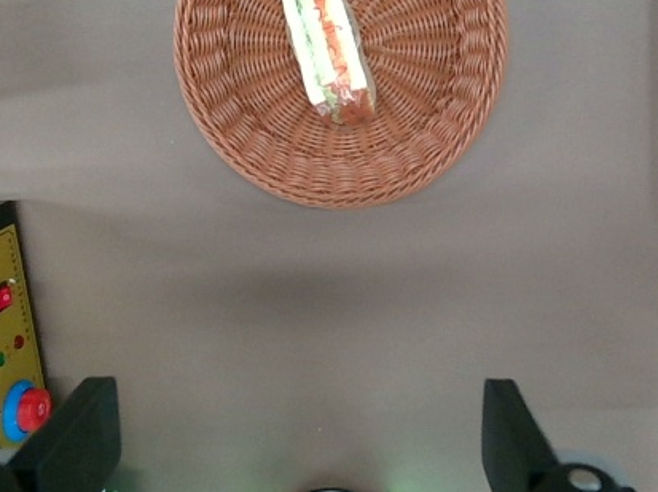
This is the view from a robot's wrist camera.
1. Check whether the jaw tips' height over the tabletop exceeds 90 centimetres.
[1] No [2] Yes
1
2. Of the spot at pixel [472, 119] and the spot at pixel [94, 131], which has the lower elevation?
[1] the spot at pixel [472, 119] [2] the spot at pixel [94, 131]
2
